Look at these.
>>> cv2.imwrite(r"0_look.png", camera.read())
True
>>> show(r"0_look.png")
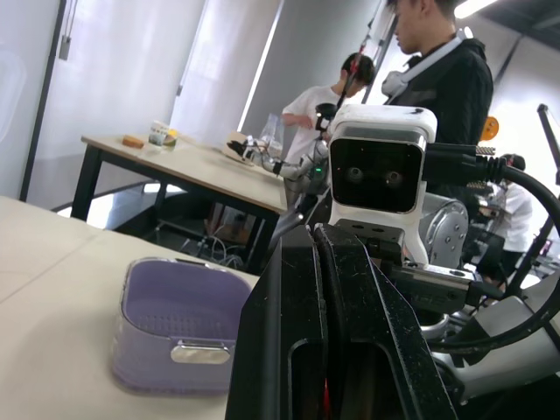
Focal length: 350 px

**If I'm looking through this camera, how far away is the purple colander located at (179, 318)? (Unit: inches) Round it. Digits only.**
17

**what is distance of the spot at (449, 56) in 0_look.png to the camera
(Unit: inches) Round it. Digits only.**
37

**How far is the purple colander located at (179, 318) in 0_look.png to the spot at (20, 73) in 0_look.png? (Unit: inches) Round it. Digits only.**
14

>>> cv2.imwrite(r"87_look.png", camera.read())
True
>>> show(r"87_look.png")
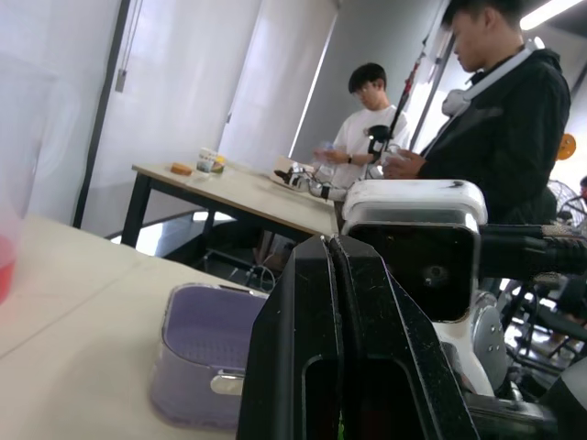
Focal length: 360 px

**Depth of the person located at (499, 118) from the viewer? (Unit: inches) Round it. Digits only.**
35

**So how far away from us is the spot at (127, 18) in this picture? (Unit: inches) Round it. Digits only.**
45

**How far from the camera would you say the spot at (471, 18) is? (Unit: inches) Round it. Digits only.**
37

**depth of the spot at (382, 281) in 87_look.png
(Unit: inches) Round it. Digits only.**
3

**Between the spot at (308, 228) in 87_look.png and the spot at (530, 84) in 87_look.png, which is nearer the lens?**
spot at (530, 84) in 87_look.png

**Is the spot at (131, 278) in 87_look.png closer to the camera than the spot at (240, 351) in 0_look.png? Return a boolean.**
false

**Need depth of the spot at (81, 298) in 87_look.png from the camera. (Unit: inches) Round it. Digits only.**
18

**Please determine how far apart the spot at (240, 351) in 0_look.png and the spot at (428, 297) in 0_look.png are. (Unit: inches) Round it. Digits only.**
5

